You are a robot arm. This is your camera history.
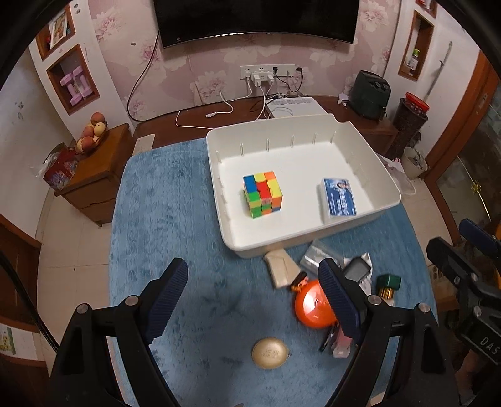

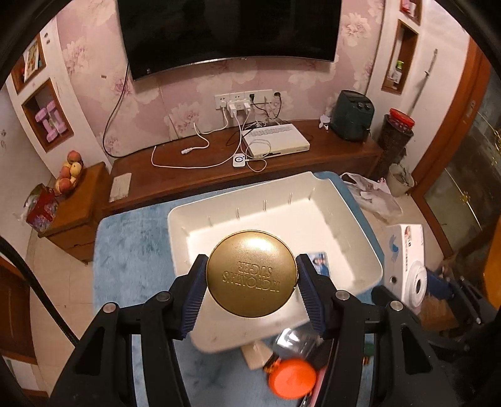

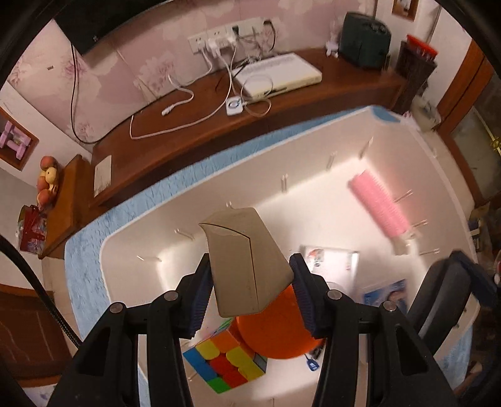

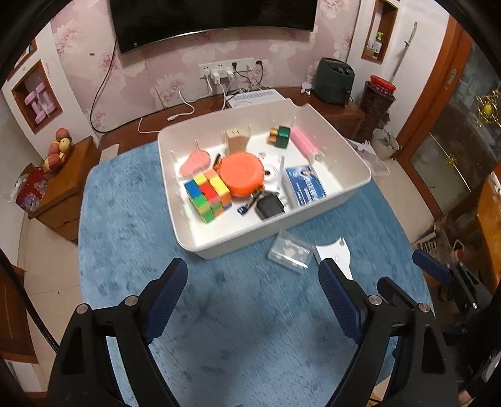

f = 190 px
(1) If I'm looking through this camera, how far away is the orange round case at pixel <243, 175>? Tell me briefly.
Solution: 11.8 inches.
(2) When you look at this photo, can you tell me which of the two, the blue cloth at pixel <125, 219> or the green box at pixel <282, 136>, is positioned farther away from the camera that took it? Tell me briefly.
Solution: Looks like the green box.
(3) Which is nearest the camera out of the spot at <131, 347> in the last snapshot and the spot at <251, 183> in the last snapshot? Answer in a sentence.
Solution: The spot at <131, 347> in the last snapshot is closer to the camera.
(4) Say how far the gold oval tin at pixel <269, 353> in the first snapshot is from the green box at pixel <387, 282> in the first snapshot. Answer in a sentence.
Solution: It comes to 8.7 inches.
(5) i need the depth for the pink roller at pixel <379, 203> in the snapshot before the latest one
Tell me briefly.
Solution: About 6.8 inches from the camera.
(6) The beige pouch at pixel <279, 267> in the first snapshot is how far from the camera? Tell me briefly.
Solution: Maybe 11.0 inches.
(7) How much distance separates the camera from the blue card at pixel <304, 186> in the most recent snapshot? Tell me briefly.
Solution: About 12.3 inches.
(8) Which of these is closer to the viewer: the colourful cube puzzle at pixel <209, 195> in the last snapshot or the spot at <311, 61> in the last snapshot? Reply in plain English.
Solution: Looks like the colourful cube puzzle at pixel <209, 195> in the last snapshot.
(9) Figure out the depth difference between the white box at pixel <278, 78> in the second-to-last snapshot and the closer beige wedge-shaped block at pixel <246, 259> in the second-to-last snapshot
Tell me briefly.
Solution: 20.2 inches farther.
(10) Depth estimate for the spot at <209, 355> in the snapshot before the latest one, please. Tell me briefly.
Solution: Somewhere near 4.9 inches.
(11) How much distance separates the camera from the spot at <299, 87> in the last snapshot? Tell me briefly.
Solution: Estimated at 45.1 inches.
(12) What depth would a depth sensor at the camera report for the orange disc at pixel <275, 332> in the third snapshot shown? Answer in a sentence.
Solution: Its depth is about 4.9 inches.
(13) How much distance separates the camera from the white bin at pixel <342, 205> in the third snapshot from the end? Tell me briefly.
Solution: About 13.1 inches.
